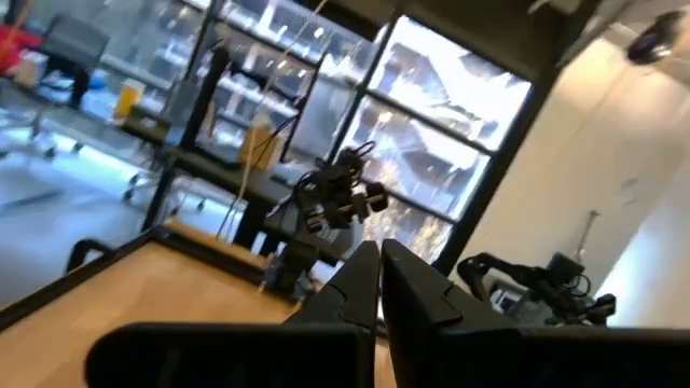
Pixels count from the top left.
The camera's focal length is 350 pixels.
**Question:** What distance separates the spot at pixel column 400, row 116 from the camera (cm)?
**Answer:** 349.3 cm

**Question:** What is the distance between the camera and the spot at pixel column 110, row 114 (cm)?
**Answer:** 202.8 cm

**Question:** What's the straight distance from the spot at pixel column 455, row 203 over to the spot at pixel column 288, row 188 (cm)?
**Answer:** 263.6 cm

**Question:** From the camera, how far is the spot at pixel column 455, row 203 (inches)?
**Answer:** 144.5 in

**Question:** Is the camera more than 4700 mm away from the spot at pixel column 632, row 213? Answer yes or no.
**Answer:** no

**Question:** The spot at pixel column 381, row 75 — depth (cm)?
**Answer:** 340.3 cm

